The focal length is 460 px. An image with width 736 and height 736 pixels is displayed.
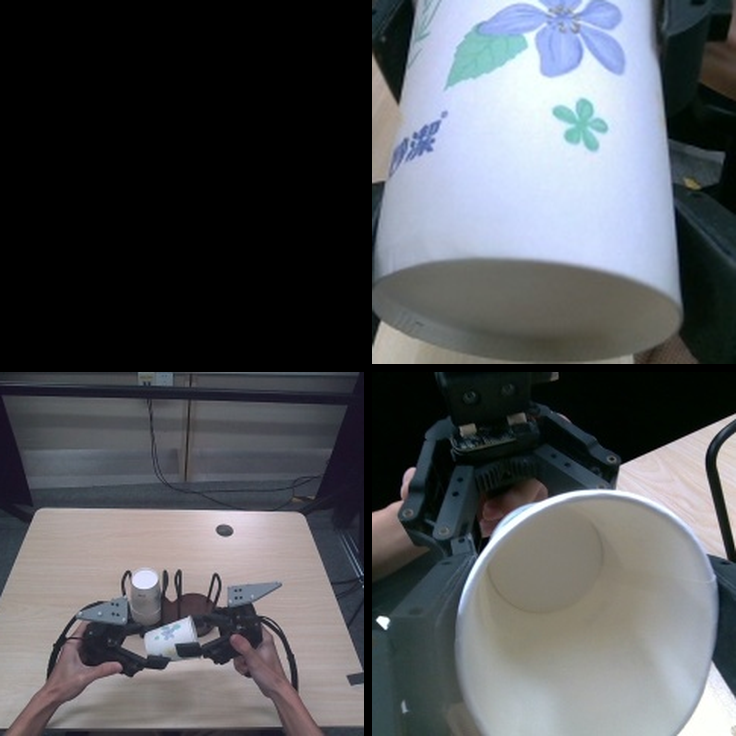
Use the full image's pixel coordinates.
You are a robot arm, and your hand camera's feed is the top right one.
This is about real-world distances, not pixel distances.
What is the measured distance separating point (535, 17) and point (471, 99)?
1.9cm

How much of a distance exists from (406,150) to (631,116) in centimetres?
3.5

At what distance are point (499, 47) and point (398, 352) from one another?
17.3 cm

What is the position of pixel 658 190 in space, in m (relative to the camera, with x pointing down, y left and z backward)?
(0.001, -0.015, -0.072)

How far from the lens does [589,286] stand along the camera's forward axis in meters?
0.063

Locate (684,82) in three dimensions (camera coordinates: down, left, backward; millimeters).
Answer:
(-19, -25, -94)

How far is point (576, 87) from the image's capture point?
69mm

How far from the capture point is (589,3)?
79 millimetres

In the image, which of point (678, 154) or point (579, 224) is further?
point (678, 154)

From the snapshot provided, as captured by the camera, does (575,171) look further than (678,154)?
No

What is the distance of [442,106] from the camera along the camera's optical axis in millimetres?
68

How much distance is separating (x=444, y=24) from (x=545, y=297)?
5.0cm

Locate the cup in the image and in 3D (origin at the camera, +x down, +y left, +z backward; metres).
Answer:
(535, 143), at (-0.005, 0.003, -0.062)

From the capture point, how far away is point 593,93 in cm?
6.9

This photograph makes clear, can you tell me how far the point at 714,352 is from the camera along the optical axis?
7.5 centimetres

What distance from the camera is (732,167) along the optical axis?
0.445 metres

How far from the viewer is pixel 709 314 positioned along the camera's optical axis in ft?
0.246

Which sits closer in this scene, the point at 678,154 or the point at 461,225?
the point at 461,225
